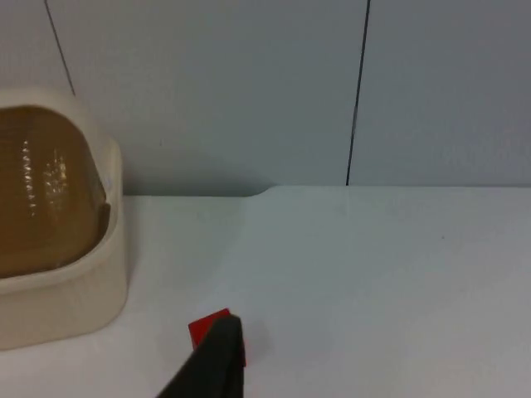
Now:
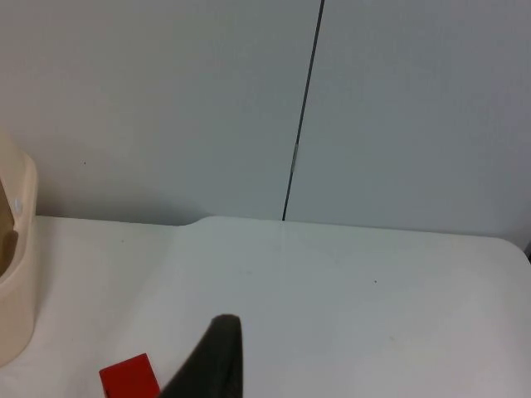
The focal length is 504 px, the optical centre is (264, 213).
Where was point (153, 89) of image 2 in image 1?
[216, 67]
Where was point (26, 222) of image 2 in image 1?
[116, 195]
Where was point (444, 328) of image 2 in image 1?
[516, 279]
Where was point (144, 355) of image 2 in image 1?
[226, 309]
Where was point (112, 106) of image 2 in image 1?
[180, 87]
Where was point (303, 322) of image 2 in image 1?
[372, 279]
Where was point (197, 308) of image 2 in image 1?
[270, 269]
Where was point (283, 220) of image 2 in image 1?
[346, 185]
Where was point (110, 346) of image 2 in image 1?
[195, 305]
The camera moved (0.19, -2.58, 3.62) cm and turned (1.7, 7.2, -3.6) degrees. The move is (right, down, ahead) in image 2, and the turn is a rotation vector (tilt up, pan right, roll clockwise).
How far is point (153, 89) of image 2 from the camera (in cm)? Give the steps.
In image 1: (216, 67)
Lens distortion: small
Corrected for the turn = (216, 67) rotated by (-1.7, -7.2, 3.6) degrees = (161, 76)
Shift in y = 76 - 89 = -13 px
Pixels from centre = 76 - 213 = -137 px
Depth = (focal length * move down - pixels from centre * move ahead) / shift = (504 * (-2.58) - (-137) * 3.62) / (-13) = (-1300.32 - (-495.94)) / (-13) = -804.38 / (-13) = 61.9 cm
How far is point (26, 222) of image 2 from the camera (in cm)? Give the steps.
In image 1: (116, 195)
Lens distortion: small
Corrected for the turn = (116, 195) rotated by (-1.7, -7.2, 3.6) degrees = (45, 198)
Shift in y = 198 - 222 = -24 px
Pixels from centre = 198 - 213 = -15 px
Depth = (focal length * move down - pixels from centre * move ahead) / shift = (504 * (-2.58) - (-15) * 3.62) / (-24) = (-1300.32 - (-54.3)) / (-24) = -1246.02 / (-24) = 51.9 cm
